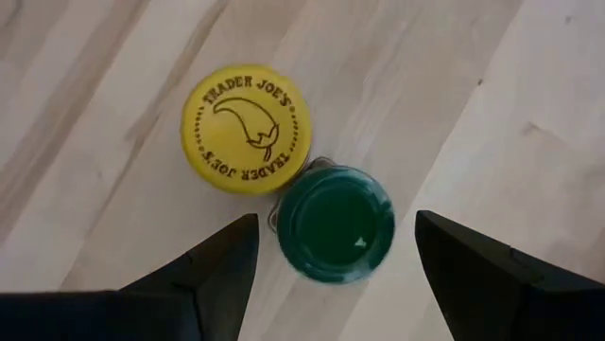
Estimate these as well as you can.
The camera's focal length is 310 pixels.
Can you tell how far point x=588, y=271 is from the camera in cm?
23.1 cm.
Point x=324, y=62 or point x=304, y=117: which one is farther away from the camera?
Point x=324, y=62.
Roughly how far is point x=587, y=163 from point x=588, y=271 in the actual scene in cm?
8.2 cm.
What is the distance between the camera and point x=587, y=163 in cm?
23.2 cm.
